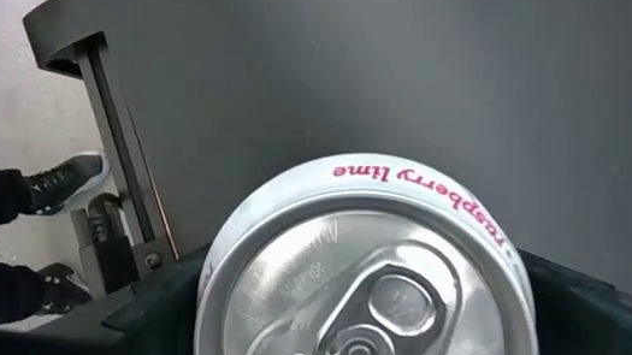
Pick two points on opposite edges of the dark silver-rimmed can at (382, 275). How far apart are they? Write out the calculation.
Real size ≈ 6.1 cm
Opposite edges: (204, 275), (526, 275)
Apparent size = 526 − 204 = 322 px
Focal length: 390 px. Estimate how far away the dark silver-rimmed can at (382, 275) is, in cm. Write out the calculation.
Depth = focal length × real size ÷ apparent size = 390 × 6.1 ÷ 322 = 7.4 cm
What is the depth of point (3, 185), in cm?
92.5
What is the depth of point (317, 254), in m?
0.073
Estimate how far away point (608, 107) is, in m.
0.172
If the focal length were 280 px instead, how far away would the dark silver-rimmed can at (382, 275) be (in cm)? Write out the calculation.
Depth = focal length × real size ÷ apparent size = 280 × 6.1 ÷ 322 = 5.3 cm
